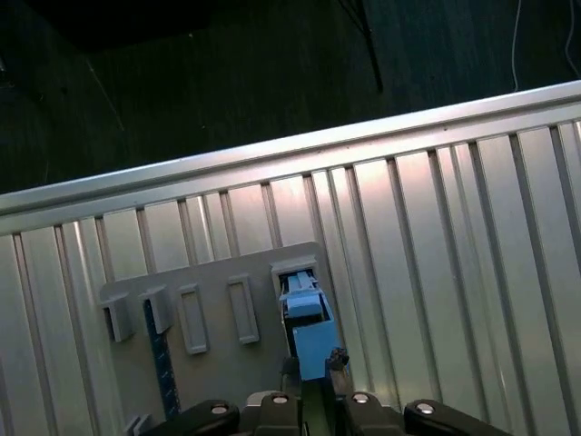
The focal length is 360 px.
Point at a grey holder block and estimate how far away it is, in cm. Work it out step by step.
Pixel: (239, 283)
Endpoints: (236, 276), (249, 342)
Size in the image = sqrt((249 - 236)**2 + (342 - 276)**2) = 67 px
True size ~ 5.8 cm
Depth = focal length * true size / size in the image = 360 * 5.8 / 67 = 31.2 cm
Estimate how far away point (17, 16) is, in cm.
115.0
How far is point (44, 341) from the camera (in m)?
0.328
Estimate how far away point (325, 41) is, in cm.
117.0
